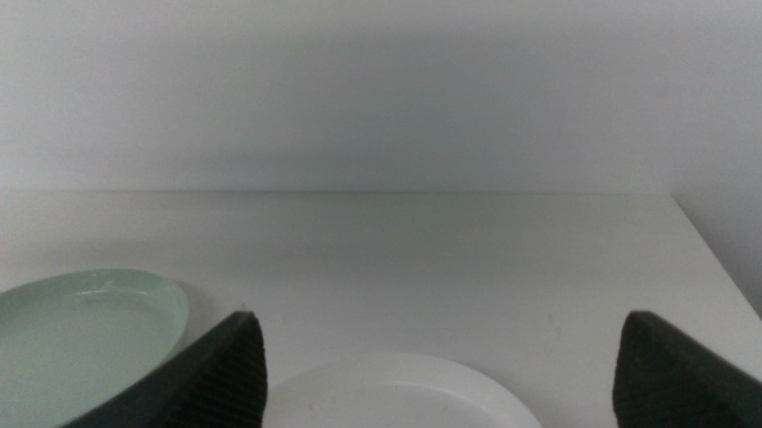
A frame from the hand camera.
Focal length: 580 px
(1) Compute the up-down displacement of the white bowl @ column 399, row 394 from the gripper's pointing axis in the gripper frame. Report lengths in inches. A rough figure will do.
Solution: 7 inches down
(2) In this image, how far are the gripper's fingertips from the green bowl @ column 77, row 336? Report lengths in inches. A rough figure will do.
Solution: ~16 inches
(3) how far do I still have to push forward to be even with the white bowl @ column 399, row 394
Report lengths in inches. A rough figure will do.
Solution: ~8 inches
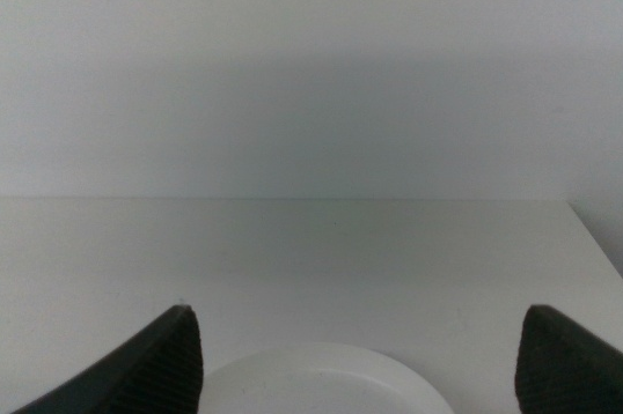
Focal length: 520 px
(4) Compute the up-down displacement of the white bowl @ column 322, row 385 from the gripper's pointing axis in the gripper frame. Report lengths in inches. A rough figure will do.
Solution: 7 inches down
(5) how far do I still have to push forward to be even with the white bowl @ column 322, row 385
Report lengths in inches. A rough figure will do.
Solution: ~8 inches
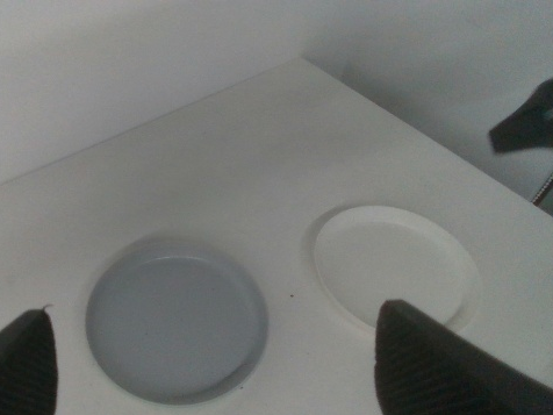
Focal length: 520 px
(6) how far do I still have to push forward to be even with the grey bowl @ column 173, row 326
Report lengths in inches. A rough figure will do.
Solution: ~14 inches
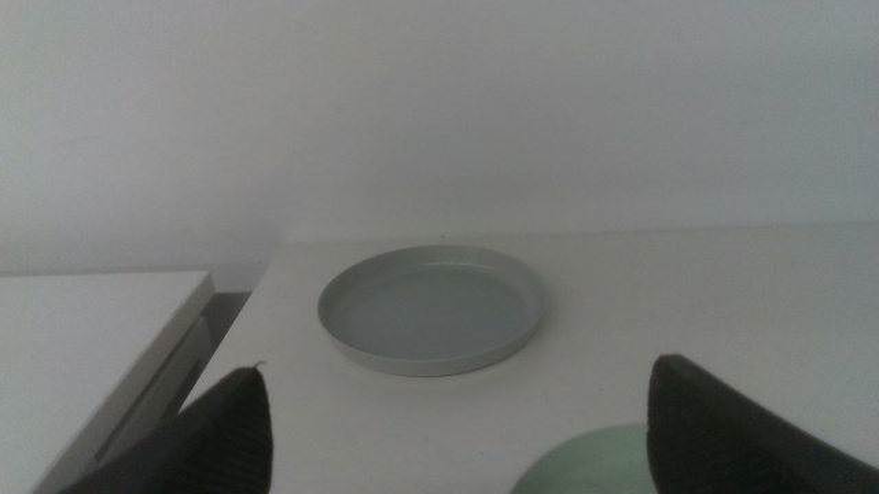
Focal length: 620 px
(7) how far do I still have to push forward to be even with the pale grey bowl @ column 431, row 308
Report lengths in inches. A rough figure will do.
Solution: ~15 inches
